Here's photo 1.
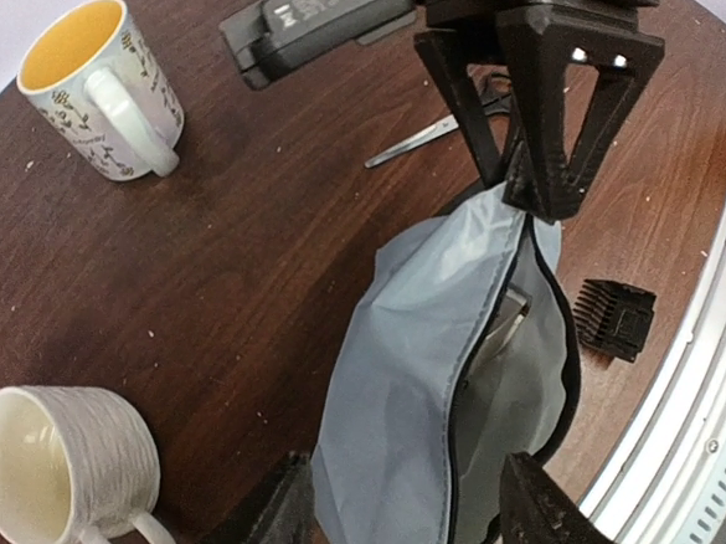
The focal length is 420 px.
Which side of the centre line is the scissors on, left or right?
right
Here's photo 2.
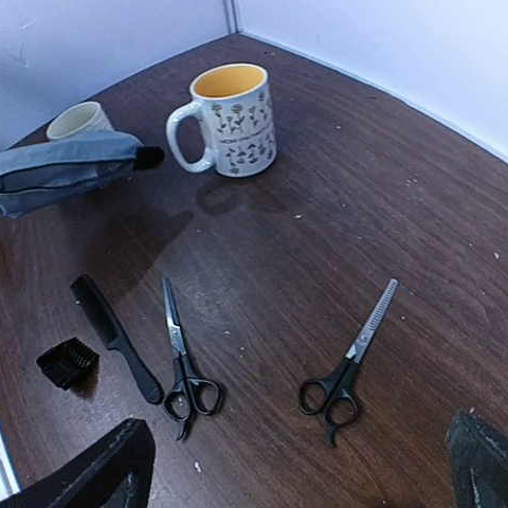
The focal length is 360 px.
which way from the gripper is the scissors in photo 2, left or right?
right
